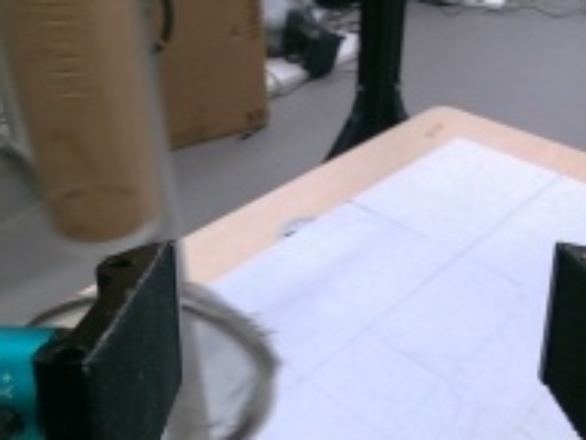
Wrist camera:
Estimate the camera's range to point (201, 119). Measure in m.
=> 2.10 metres.
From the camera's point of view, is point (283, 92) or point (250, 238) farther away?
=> Point (283, 92).
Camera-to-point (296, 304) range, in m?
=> 0.53 metres.
